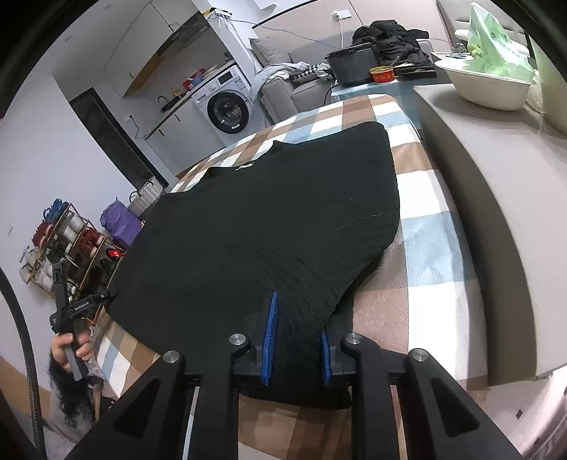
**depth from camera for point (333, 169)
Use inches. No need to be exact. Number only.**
9

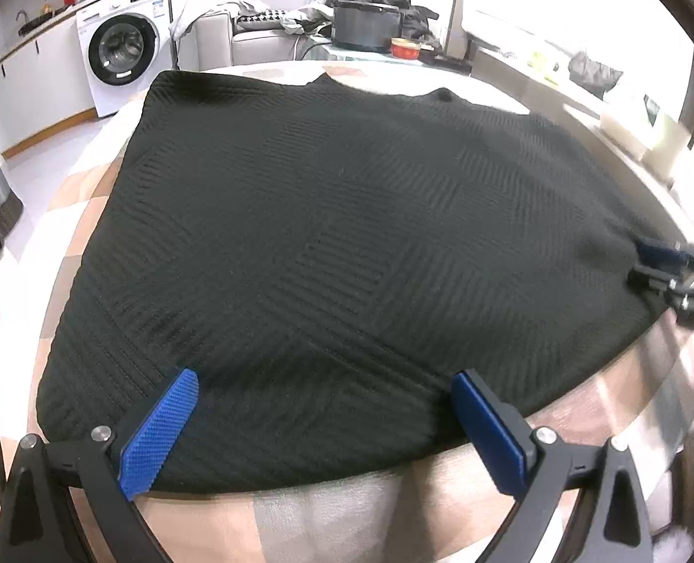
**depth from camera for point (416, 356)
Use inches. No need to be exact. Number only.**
5

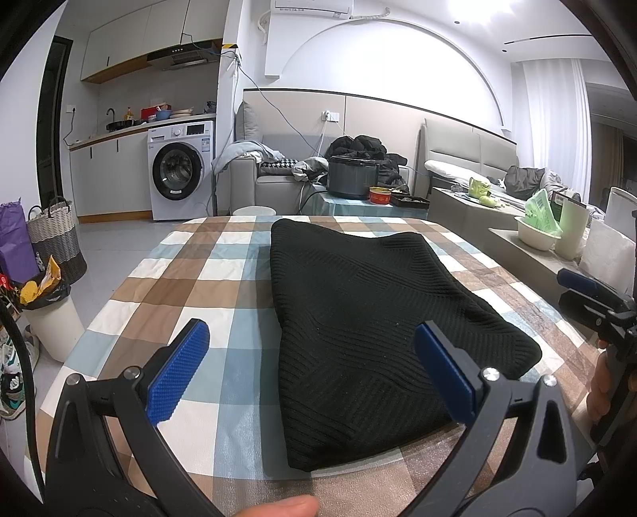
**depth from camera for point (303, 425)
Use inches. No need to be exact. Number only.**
5

